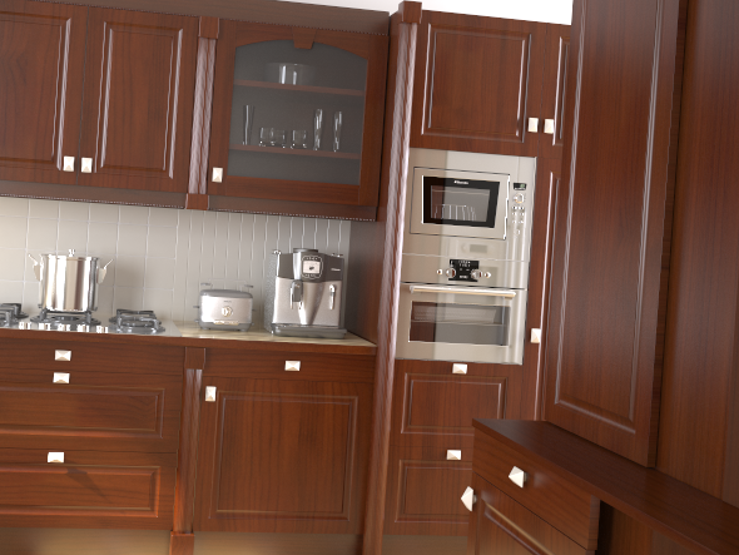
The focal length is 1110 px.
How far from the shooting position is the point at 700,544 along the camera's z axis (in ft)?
5.46

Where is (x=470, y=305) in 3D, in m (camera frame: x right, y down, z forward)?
(0.36, 0.10, 4.08)

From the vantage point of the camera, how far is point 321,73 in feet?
13.2

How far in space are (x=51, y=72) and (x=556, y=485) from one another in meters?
2.44

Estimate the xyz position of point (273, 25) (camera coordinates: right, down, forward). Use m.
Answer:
(-0.35, -0.91, 3.95)

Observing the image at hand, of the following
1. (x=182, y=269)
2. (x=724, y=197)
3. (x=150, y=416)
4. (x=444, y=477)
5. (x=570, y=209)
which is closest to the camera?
(x=724, y=197)

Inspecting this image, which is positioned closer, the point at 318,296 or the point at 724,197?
the point at 724,197

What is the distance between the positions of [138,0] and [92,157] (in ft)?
1.91

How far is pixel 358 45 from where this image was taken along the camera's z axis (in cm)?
403

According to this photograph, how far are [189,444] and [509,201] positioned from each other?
1445mm

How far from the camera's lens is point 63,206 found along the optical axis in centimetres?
426

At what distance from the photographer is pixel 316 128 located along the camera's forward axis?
4018mm

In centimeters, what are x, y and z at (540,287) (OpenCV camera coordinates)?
(63, 3, 413)

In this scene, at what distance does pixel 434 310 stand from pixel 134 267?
121 centimetres

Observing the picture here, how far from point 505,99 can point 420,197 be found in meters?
0.48

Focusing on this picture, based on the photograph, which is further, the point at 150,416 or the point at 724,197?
the point at 150,416

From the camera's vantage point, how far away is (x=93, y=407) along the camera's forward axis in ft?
12.3

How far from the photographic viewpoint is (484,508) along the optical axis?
2.58 m

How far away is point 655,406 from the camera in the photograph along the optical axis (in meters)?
2.19

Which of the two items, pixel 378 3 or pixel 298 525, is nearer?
pixel 298 525

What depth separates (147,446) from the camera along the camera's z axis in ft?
12.5

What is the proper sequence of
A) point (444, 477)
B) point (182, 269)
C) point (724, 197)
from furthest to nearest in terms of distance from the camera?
point (182, 269)
point (444, 477)
point (724, 197)

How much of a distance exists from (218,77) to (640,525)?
2460 millimetres
